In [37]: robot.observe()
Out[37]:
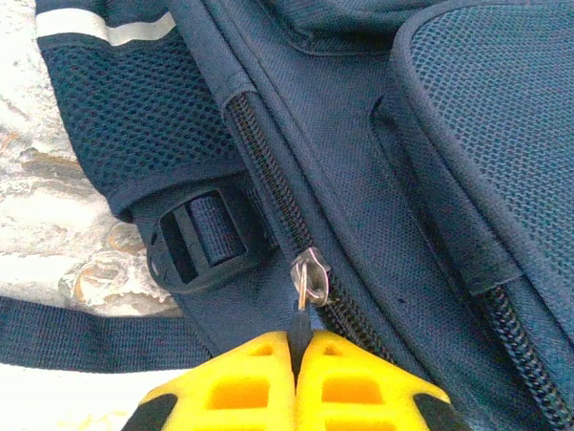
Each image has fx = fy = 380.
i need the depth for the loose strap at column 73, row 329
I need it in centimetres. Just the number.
16.1
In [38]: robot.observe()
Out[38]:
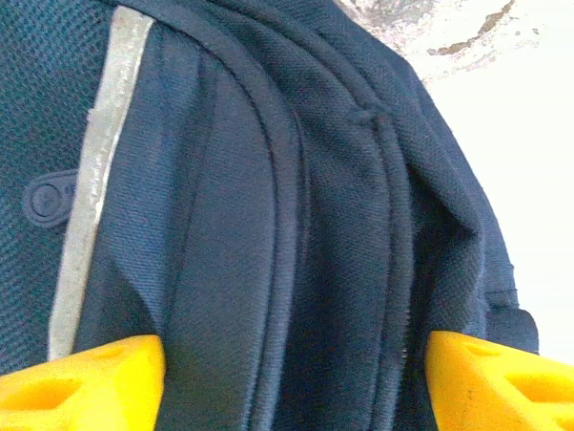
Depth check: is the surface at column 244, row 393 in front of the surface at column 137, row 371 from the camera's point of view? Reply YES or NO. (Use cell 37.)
YES
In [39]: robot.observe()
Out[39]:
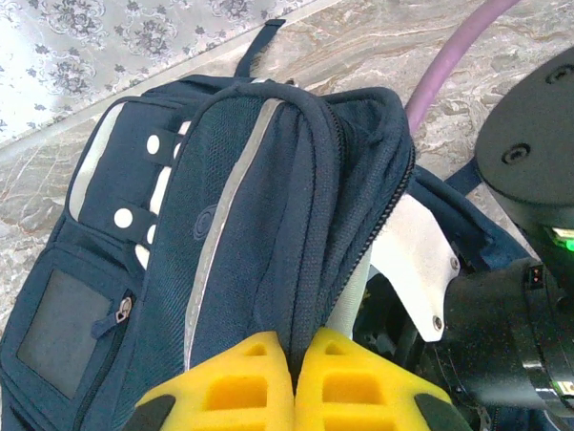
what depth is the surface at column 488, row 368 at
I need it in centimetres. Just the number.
14.2
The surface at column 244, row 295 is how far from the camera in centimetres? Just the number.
11.6
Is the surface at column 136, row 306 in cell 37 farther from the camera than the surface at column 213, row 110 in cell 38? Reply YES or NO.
YES
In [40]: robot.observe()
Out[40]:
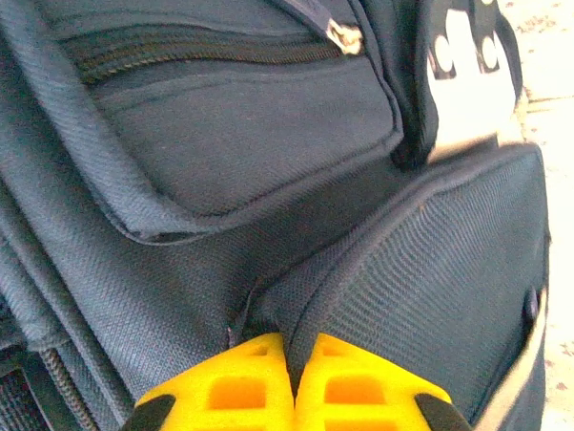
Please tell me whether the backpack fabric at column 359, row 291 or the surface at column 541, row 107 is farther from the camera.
surface at column 541, row 107
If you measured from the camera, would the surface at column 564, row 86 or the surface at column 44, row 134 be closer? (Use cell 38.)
surface at column 44, row 134
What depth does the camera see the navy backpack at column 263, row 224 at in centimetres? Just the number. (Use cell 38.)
8.8
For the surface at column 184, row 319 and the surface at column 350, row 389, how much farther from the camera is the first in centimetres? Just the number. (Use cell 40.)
2.2
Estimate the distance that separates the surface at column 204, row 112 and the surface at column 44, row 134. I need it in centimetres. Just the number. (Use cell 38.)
4.0
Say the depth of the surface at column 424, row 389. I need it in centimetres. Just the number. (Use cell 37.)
6.4
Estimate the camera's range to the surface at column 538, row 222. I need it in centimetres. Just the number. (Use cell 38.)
15.7
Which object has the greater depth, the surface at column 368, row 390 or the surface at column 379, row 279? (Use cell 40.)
surface at column 379, row 279
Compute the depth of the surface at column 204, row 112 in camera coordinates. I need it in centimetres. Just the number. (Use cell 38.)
9.4
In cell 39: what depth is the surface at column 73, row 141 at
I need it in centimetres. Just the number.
47.3
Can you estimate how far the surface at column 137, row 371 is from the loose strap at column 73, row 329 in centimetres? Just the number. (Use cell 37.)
3.4
